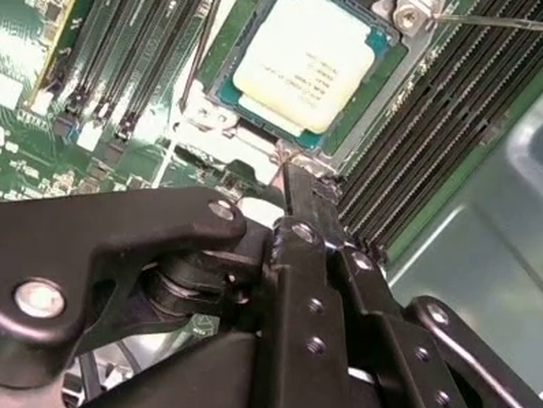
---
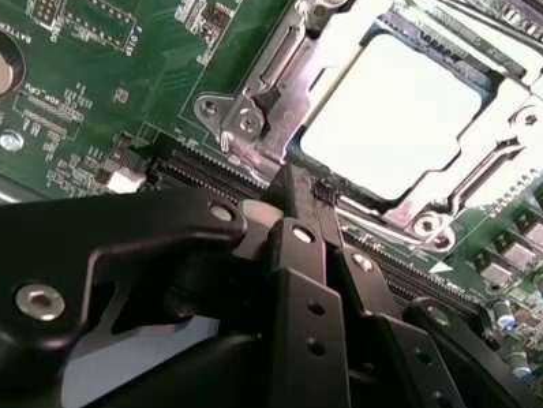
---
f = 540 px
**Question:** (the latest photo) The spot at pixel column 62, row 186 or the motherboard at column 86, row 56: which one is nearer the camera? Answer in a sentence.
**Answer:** The motherboard at column 86, row 56 is nearer the lens.

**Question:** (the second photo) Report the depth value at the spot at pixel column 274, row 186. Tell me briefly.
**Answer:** Approximately 6.1 in.

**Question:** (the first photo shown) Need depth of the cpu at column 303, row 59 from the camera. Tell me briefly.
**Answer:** Somewhere near 8.0 in.

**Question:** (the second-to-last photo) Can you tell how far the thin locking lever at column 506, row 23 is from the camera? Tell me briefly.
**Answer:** About 6.4 in.

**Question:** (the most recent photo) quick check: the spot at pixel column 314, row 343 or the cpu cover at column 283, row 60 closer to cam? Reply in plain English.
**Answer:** The spot at pixel column 314, row 343, by the look of it.

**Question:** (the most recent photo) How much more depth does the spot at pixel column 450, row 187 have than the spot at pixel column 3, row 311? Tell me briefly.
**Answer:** 4.3 in, approximately.

